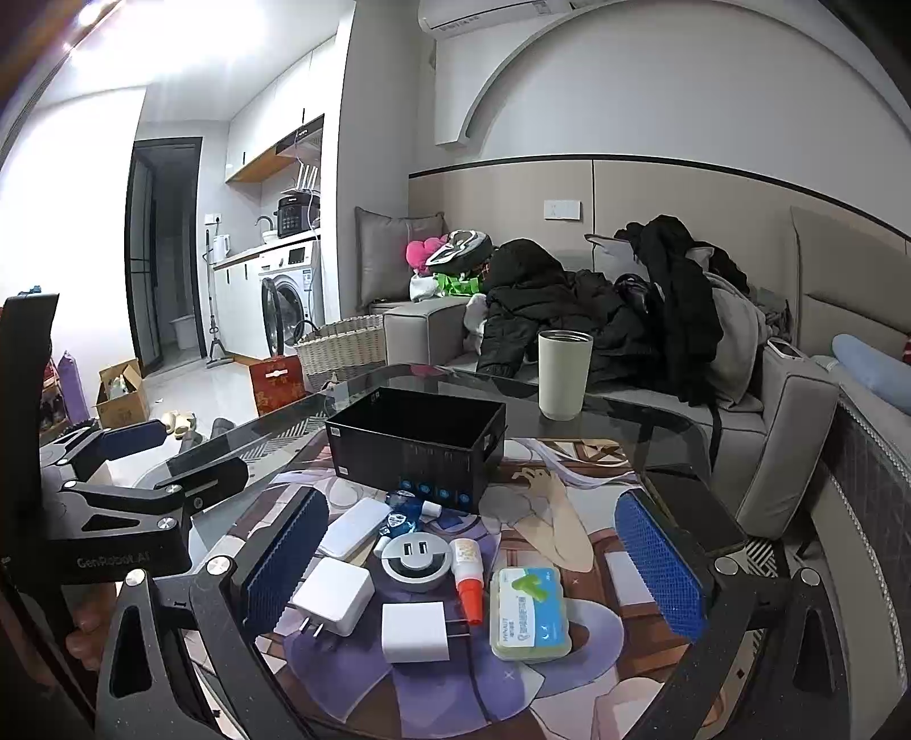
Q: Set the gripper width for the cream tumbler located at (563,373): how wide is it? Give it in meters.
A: Around 0.077 m.
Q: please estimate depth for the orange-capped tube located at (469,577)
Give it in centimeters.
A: Around 24.1 cm.
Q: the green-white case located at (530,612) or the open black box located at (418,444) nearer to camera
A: The green-white case.
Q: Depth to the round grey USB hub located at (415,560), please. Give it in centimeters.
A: Around 25.9 cm.
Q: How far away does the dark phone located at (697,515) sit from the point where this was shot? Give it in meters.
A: Around 0.301 m.
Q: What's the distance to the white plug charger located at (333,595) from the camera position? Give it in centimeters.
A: Around 21.2 cm.
